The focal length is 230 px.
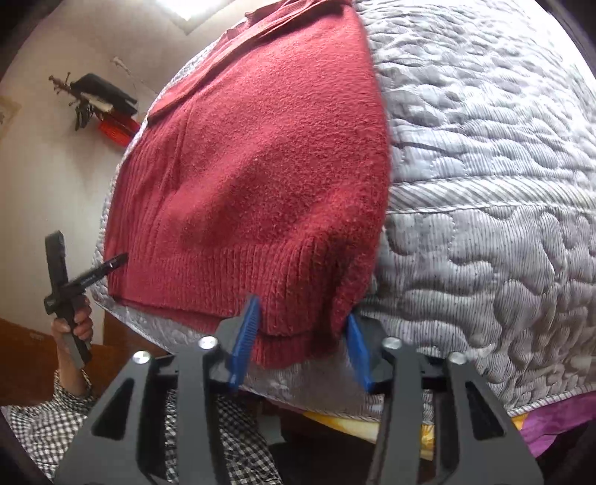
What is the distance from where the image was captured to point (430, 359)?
0.224 feet

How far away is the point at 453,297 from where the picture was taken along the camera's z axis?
8.6cm

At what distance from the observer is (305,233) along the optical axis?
0.367 ft

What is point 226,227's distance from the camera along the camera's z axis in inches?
6.14

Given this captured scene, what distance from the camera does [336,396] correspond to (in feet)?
0.398

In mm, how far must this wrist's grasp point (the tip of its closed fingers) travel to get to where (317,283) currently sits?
30

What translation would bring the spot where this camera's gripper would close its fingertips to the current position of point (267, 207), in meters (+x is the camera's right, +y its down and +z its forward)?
(-0.020, -0.060, 0.007)

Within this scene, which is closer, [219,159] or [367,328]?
[367,328]

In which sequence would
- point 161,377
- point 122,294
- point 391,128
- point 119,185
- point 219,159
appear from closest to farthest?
1. point 161,377
2. point 391,128
3. point 219,159
4. point 122,294
5. point 119,185

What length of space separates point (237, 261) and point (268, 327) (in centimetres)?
4.9

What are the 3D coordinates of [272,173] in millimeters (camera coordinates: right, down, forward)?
(-16, -45, 138)

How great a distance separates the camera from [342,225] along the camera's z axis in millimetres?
100

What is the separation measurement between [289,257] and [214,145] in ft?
0.536

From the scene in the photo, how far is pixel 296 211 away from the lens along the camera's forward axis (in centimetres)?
12.3

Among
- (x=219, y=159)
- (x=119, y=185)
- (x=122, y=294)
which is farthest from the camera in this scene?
(x=119, y=185)

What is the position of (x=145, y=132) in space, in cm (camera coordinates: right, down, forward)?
(-32.8, -24.1, 36.3)

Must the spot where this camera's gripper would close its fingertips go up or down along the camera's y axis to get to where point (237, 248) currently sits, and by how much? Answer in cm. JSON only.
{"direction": "up", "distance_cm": 3.5}

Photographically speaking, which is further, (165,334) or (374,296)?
(165,334)

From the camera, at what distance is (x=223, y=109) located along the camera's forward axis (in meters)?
0.215

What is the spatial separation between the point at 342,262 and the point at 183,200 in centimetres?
18.1

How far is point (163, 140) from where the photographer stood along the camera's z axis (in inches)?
11.46

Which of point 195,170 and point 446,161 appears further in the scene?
point 195,170

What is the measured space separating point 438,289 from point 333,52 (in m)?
0.195

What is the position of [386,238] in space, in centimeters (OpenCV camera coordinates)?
(4.3, -0.3, 10.6)

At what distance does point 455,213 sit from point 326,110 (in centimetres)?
9.8

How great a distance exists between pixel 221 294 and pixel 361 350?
0.108 meters

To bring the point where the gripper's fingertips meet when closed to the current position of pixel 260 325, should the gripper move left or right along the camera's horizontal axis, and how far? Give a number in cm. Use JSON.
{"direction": "left", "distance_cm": 2.3}
